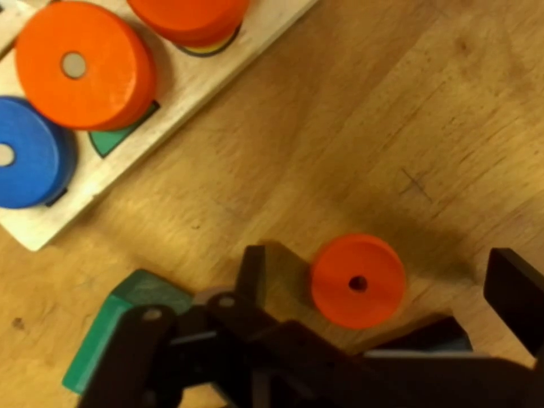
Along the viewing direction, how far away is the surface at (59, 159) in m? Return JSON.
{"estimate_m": 0.137}
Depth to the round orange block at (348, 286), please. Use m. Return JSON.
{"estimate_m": 0.147}
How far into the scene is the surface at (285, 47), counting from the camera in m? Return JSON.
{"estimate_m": 0.146}
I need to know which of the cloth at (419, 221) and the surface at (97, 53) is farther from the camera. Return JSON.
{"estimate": null}
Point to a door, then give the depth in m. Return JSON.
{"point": null, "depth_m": null}
